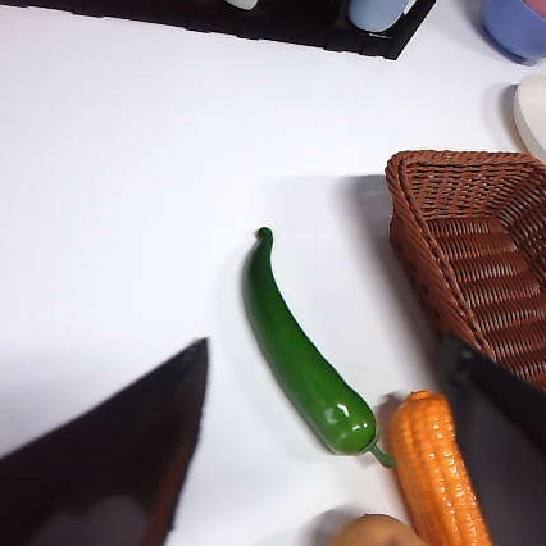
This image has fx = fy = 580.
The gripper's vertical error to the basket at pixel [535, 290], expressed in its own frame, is 14.7cm down.
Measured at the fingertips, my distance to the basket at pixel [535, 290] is 41.5cm.
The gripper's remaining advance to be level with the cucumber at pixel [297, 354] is 18.8cm.
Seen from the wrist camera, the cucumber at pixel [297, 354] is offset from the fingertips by 1.7cm left.
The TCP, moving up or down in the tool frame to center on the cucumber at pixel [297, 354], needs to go 11.6cm down.
